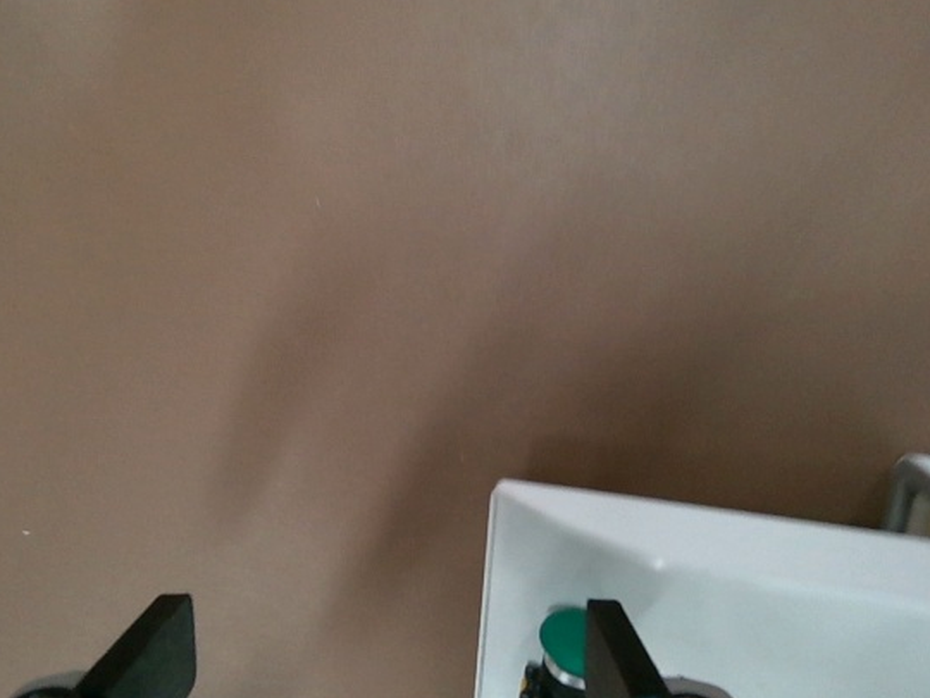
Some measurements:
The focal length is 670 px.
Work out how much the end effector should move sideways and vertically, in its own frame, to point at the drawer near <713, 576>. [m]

right: 0.130 meters, down: 0.041 meters

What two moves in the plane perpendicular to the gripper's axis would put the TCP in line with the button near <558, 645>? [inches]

right: 2.6 inches, down: 3.1 inches

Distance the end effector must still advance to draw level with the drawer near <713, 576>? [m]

0.116 meters

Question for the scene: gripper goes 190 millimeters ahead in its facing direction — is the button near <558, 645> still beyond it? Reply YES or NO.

NO

